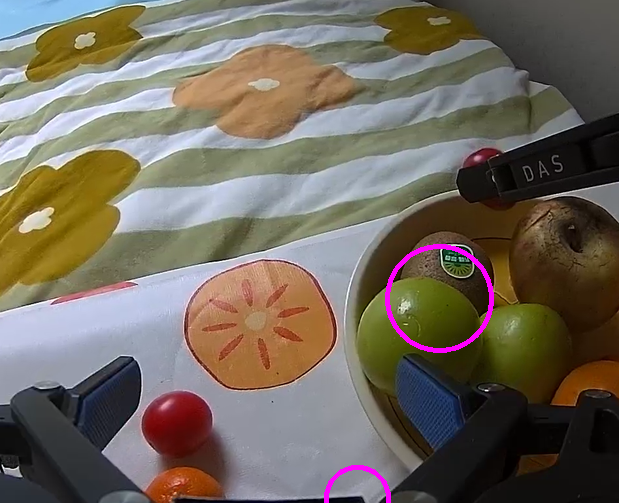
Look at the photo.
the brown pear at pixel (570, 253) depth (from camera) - 21.8 centimeters
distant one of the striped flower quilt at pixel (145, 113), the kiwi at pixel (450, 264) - the striped flower quilt
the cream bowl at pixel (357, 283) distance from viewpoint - 24.0 centimeters
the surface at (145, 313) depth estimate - 26.9 centimeters
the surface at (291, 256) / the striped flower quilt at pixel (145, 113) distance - 52.4 centimeters
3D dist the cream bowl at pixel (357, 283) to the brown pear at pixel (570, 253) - 10.9 centimeters
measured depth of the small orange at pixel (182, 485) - 17.9 centimeters
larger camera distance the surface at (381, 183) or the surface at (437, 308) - the surface at (381, 183)
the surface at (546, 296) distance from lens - 22.0 centimeters
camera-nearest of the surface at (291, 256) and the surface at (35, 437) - the surface at (35, 437)
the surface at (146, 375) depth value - 24.3 centimeters
